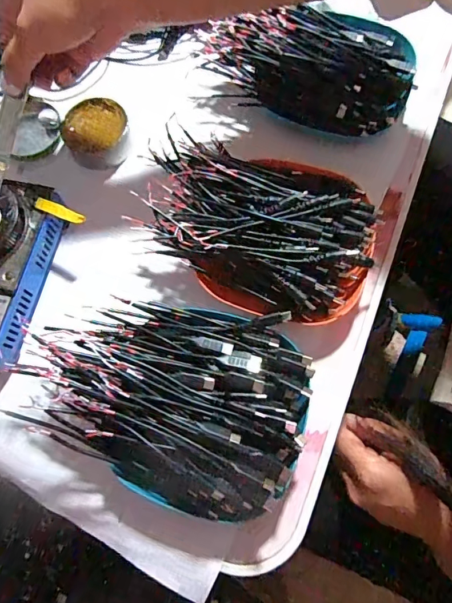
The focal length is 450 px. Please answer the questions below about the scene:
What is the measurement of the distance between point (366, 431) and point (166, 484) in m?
0.18

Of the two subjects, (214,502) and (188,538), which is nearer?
(214,502)

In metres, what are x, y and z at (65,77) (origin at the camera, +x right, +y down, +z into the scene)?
(-0.130, -0.181, 0.347)

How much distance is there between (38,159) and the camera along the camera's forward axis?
1.397 feet

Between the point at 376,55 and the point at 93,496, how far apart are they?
1.467 ft

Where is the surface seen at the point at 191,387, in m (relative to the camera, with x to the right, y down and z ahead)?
(-0.024, 0.059, 0.311)

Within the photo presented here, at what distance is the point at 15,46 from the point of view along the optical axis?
0.975 feet

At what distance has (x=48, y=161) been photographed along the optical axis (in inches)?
16.84

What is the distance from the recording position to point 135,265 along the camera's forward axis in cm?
38.9

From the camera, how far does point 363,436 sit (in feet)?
1.29

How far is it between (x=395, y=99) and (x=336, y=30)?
3.38 inches

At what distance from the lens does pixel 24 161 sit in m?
0.42

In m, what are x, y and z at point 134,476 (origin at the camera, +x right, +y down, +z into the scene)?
(-0.063, 0.118, 0.307)

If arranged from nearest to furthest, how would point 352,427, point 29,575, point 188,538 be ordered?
point 188,538
point 352,427
point 29,575

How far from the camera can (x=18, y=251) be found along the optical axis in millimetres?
350

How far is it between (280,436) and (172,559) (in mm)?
118

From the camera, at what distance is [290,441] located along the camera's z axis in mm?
306

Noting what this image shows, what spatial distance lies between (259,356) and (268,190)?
5.22 inches

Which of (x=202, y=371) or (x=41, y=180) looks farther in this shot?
(x=41, y=180)

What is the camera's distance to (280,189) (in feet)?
1.16

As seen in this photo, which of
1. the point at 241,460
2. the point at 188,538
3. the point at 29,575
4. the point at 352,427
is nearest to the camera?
the point at 241,460

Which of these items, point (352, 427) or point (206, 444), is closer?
point (206, 444)

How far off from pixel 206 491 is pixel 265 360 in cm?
9.5
